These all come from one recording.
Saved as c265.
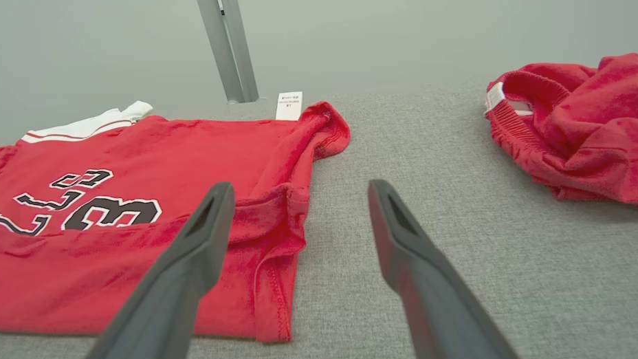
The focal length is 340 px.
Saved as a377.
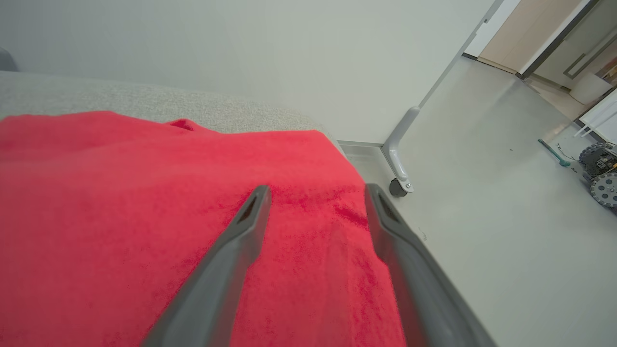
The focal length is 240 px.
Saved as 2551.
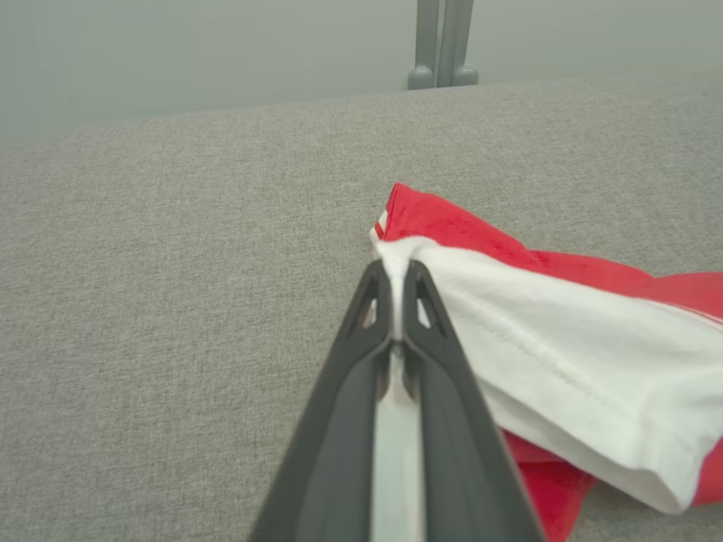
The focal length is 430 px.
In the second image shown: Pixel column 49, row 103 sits nineteen centimetres from the camera.
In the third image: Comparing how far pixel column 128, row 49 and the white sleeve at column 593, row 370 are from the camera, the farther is pixel column 128, row 49.
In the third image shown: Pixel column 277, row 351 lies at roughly twenty centimetres from the camera.
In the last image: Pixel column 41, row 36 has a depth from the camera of fifty-four centimetres.
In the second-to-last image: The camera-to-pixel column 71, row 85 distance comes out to twenty-two centimetres.
